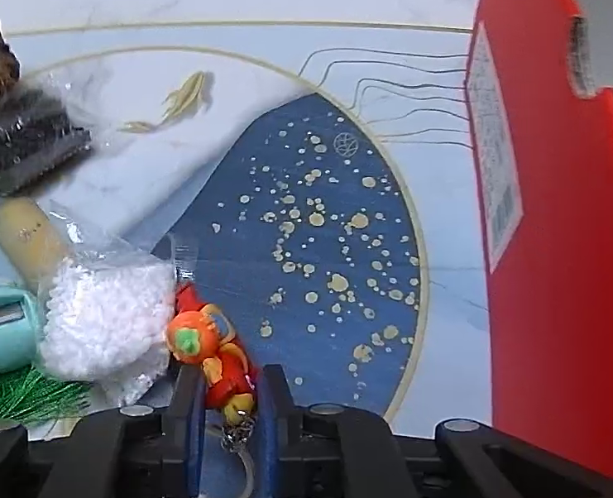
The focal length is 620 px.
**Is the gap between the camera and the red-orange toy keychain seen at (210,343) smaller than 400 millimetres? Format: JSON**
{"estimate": true}

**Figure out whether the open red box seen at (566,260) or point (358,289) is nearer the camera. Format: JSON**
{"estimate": "open red box seen at (566,260)"}

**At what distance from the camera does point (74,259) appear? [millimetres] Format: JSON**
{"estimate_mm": 197}

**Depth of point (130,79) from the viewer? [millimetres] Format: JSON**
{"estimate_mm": 286}

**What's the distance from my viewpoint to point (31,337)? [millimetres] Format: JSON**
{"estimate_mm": 185}

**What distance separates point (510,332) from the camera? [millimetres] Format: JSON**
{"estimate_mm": 193}

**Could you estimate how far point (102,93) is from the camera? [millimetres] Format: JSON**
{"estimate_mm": 280}

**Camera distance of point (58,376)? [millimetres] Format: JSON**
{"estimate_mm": 180}

